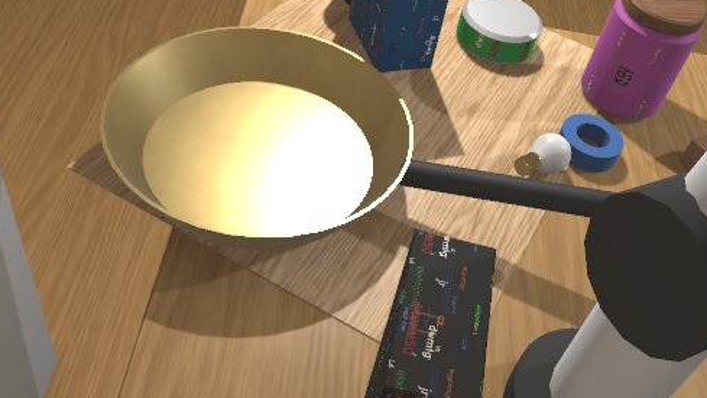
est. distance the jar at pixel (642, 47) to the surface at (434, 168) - 25 cm.
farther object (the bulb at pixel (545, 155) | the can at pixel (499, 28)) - The can.
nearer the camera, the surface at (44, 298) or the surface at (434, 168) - The surface at (434, 168).
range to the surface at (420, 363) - 30 cm.
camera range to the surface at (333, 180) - 61 cm.
